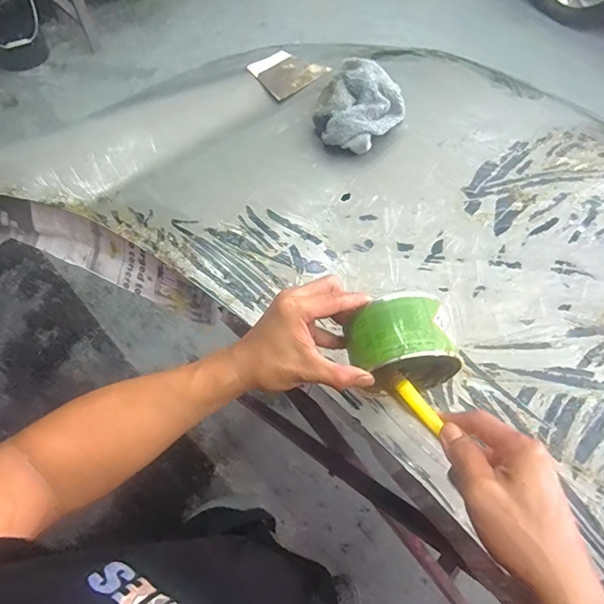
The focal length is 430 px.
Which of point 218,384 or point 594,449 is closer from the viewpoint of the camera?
point 218,384

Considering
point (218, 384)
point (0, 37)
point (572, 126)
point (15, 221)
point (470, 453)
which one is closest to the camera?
point (470, 453)

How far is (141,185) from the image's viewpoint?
639 millimetres

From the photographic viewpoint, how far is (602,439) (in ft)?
1.573

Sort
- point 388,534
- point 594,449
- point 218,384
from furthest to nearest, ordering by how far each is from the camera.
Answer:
1. point 388,534
2. point 594,449
3. point 218,384

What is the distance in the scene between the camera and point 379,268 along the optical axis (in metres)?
0.566

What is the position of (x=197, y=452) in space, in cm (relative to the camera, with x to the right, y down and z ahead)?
(-32.5, 46.8, 133.0)

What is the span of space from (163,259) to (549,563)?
1.681ft

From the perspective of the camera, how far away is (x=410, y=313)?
0.374 meters

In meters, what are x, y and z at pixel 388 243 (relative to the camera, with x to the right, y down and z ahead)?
(0.118, -0.080, 0.586)

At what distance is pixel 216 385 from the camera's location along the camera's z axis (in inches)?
14.95

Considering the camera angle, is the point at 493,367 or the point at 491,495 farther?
the point at 493,367

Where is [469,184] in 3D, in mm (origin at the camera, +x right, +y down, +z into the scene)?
(249, -175, 636)

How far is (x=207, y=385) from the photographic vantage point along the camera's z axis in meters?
0.379

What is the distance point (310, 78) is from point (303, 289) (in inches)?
21.07

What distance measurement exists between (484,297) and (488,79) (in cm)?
47.5

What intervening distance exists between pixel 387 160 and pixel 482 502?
20.02 inches

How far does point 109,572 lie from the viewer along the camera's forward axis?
26.2cm

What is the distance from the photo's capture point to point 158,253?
58.2 cm

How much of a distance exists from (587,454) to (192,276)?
512 mm

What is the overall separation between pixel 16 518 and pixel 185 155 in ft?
1.733

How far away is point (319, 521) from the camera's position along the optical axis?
1268 millimetres

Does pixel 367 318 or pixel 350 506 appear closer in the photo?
pixel 367 318
